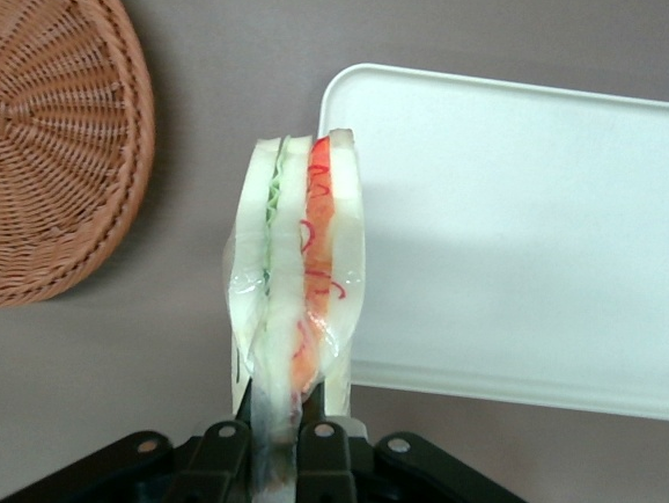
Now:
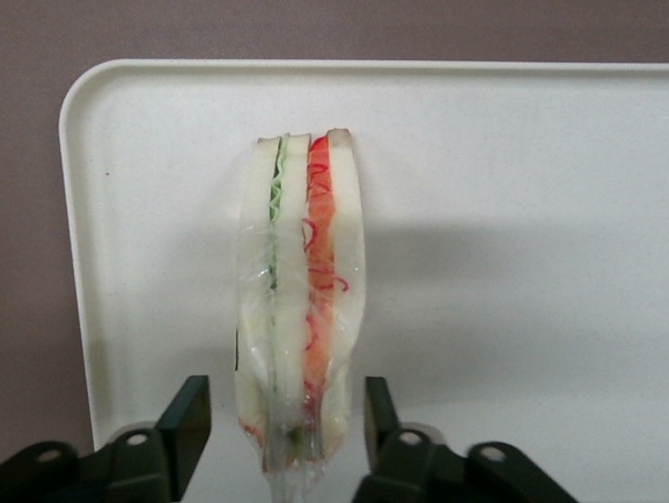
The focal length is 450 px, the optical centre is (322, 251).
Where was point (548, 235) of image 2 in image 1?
[606, 207]
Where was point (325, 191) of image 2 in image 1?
moved
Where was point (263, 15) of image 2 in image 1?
[454, 45]
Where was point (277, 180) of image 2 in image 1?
moved
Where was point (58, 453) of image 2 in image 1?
on the gripper
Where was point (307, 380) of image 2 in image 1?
moved
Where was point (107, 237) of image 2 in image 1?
hidden
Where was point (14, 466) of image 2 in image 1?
on the gripper
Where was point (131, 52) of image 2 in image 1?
[367, 57]
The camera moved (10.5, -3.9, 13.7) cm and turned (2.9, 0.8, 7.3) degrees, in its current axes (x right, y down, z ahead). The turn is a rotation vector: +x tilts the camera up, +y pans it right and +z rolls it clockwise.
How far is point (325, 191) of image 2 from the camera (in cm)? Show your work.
Same point in image 1: it moved, so can't triangulate
Depth ≈ 17.9 cm
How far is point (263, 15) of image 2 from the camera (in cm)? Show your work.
Same point in image 1: (454, 45)
Lens distortion: small
With the camera's turn undone = (454, 45) rotated by (-2.9, -0.8, -7.3) degrees = (419, 58)
Disparity in x = 419 − 263 = 156 px
Pixels from centre = 419 − 322 = 97 px
Depth = (focal length × move right − pixels from centre × move ahead) / disparity = (450 × 10.5 − 97 × 13.7) / 156 = (4725 − 1328.9) / 156 = 3396.1 / 156 = 21.8 cm
